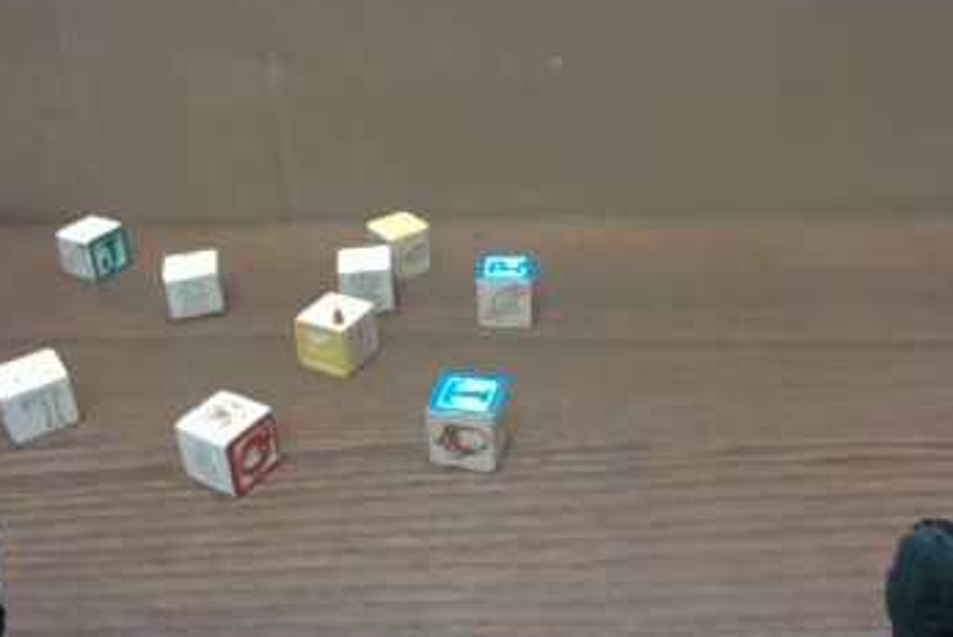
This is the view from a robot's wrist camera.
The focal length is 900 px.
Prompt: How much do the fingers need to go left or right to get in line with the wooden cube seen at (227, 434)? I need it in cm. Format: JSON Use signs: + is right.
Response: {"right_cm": -10.2}

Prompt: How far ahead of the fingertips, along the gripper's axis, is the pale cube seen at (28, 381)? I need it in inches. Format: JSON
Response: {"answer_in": 11.2}

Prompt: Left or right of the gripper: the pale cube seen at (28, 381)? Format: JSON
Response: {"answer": "left"}

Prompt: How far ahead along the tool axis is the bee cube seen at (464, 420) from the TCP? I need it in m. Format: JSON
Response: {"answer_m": 0.245}

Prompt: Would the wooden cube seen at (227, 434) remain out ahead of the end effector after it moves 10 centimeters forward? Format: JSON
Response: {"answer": true}

